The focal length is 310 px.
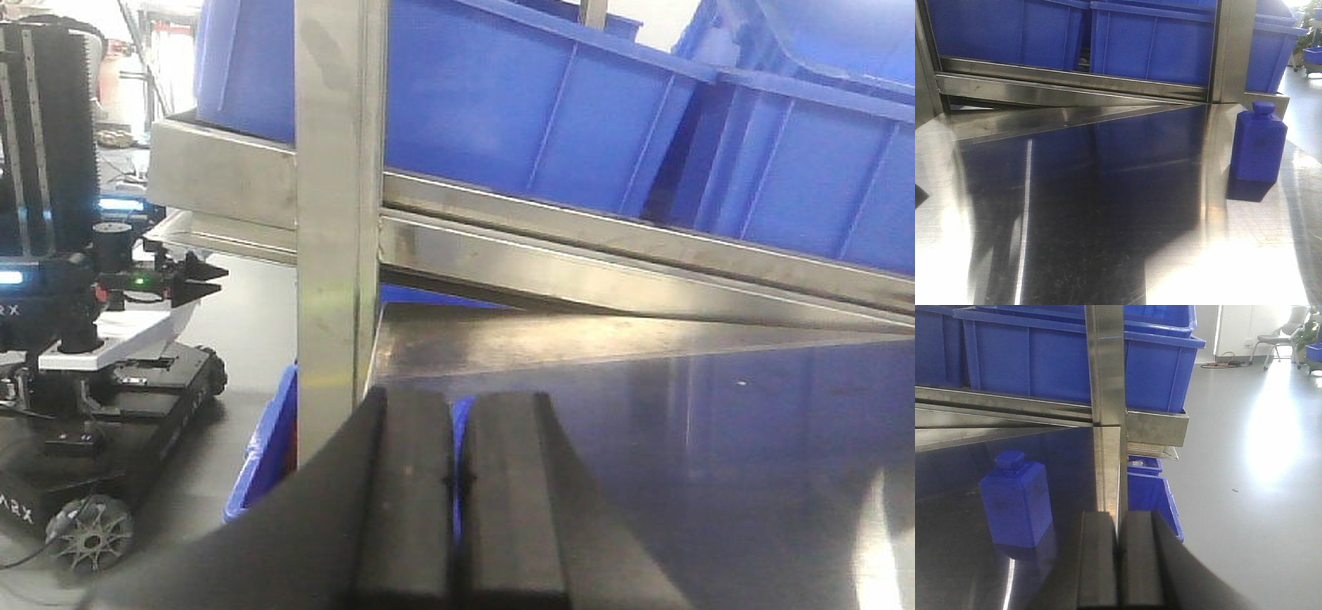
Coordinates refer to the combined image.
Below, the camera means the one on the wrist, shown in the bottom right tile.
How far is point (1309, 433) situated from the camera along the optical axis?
7.851 feet

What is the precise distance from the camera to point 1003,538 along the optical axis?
0.969ft

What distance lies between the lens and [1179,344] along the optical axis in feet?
1.915

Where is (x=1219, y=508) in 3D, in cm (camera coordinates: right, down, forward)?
(51.4, 31.1, 159.1)

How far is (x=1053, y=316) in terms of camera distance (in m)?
0.578

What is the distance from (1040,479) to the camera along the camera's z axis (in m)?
0.298

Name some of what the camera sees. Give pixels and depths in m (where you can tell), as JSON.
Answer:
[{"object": "blue crate", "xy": [1153, 495], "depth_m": 1.154}, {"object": "smooth grey floor", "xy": [1245, 470], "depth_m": 1.929}, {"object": "office chair", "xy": [1281, 340]}]

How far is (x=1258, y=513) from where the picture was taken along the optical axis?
154.6 cm

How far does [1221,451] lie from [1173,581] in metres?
2.219

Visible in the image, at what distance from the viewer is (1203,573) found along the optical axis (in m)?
0.079

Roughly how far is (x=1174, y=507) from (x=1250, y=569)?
1.552 feet

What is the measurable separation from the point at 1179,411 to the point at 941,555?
0.498m

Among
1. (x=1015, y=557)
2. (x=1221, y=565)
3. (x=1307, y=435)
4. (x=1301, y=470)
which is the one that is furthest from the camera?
(x=1307, y=435)

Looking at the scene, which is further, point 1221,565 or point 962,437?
point 1221,565

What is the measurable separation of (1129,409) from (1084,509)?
0.337 m

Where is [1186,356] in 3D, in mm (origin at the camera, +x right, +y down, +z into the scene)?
(133, -175, 607)

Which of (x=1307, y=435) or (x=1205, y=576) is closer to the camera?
(x=1205, y=576)

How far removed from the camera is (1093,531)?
0.331 feet
